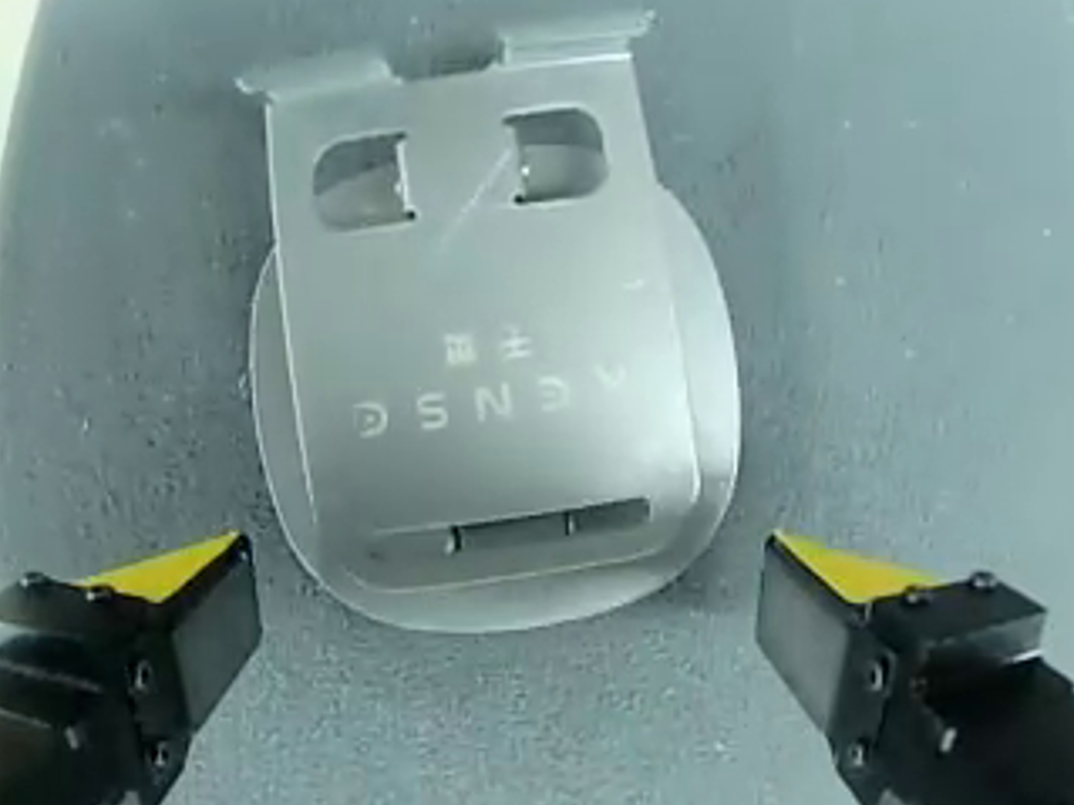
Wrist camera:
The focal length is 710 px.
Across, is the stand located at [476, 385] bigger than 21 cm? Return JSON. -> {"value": false}
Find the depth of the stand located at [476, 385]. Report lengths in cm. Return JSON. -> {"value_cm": 10.4}
